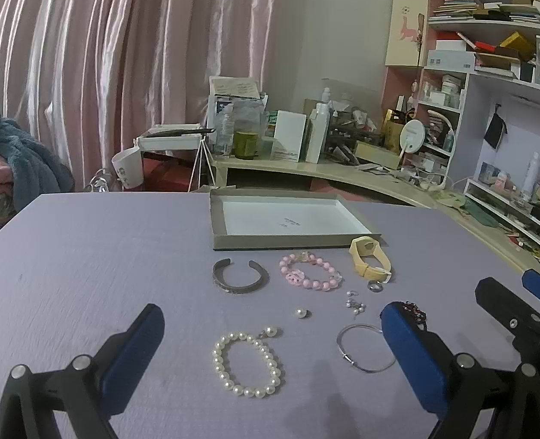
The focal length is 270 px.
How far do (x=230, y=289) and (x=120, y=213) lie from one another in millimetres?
299

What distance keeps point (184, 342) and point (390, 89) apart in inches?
62.13

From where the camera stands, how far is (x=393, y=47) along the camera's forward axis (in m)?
1.13

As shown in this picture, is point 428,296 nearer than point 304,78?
Yes

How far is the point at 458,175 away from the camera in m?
0.94

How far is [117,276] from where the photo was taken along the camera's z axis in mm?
307

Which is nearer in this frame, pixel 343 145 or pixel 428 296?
pixel 428 296

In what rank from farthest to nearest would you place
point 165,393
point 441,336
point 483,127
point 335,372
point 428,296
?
point 483,127 → point 428,296 → point 441,336 → point 335,372 → point 165,393

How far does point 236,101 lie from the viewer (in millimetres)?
912

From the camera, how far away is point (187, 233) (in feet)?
1.40

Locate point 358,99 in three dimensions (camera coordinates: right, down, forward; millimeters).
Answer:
(466, -644, 1250)

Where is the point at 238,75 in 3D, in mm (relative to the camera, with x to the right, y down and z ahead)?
(-150, -684, 1115)

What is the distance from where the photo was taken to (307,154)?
3.394 feet

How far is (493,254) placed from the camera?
0.52 m

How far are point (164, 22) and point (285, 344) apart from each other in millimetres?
1232

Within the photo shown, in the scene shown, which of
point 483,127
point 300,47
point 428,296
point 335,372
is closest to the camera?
point 335,372

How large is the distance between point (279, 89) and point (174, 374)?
1262 millimetres

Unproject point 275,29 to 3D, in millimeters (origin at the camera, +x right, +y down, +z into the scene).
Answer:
(19, -847, 951)

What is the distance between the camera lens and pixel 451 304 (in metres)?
0.33

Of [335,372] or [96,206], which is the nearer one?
[335,372]

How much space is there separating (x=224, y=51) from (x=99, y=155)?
751 mm

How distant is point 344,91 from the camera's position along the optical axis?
4.006 ft

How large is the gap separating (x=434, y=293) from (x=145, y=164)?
0.93 m
